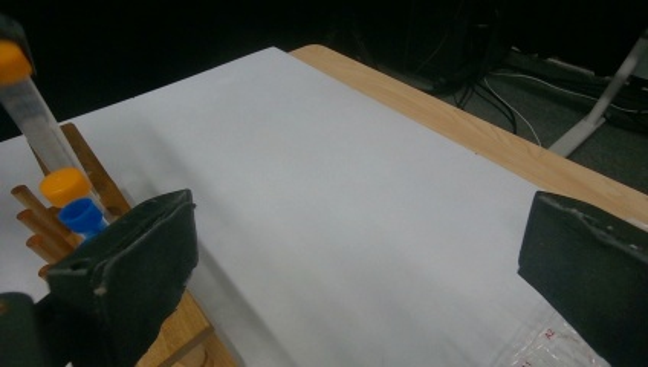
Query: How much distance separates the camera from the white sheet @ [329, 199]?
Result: 13.2 inches
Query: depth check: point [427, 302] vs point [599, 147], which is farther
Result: Point [599, 147]
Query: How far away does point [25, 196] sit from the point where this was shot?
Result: 9.7 inches
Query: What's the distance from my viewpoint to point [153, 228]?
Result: 2.6 inches
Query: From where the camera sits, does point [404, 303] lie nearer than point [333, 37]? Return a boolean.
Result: True
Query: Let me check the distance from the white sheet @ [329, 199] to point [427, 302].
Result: 5.2 inches
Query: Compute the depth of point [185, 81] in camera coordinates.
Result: 20.1 inches
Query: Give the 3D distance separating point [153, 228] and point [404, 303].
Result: 9.1 inches
